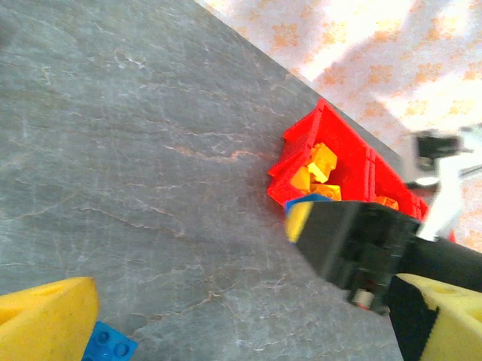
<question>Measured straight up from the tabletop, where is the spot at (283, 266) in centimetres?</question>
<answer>0.0 cm.</answer>
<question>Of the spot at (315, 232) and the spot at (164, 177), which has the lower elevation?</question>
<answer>The spot at (164, 177).</answer>
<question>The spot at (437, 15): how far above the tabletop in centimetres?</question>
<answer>22.8 cm.</answer>
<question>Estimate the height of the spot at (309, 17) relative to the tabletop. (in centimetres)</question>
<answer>8.9 cm.</answer>
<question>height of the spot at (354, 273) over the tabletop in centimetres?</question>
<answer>15.3 cm.</answer>
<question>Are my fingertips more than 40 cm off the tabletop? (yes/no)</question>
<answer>No.</answer>
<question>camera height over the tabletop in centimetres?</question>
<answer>26.9 cm.</answer>
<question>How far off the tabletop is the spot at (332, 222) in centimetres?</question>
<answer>14.8 cm.</answer>
